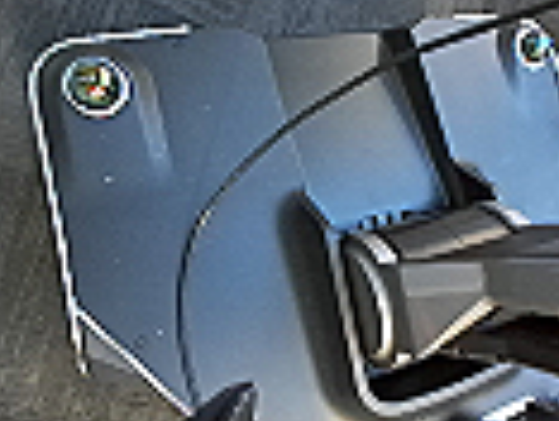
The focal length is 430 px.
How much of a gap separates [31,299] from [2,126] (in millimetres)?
241

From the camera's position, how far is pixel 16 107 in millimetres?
629

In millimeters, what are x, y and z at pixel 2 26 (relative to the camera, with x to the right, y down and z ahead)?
(-385, -257, 634)

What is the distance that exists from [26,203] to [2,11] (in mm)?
271

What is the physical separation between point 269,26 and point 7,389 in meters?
0.686

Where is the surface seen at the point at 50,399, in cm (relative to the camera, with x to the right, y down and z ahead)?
(-31.6, 26.2, 60.4)

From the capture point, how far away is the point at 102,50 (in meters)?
0.395

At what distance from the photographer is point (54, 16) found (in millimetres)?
657

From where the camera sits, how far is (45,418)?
600 mm

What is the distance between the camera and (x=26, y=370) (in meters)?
0.599

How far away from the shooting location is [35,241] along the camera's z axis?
2.030ft

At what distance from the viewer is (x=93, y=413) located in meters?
0.619

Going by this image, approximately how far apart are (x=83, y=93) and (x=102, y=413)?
0.467 meters

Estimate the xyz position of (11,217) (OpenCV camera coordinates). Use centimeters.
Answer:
(-36.6, 1.0, 61.2)

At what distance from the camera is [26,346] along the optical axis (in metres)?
0.602

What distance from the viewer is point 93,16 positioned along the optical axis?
674 millimetres
